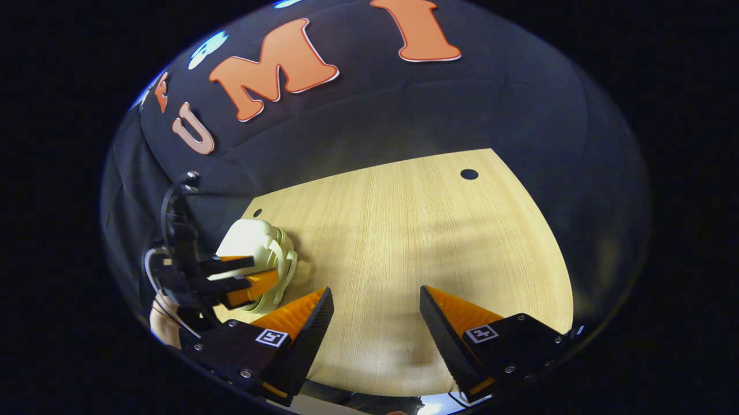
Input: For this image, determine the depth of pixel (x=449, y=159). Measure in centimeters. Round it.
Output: I'd say 55 centimeters.
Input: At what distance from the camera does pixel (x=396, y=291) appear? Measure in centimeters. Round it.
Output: 33 centimeters or so.
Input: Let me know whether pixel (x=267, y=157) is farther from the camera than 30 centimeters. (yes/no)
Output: yes
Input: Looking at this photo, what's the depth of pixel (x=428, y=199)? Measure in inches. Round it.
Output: Estimated at 18 inches.
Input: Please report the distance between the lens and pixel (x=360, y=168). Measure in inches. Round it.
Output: The depth is 25 inches.
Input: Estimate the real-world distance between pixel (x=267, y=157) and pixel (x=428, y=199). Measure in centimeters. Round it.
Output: 57 centimeters or so.
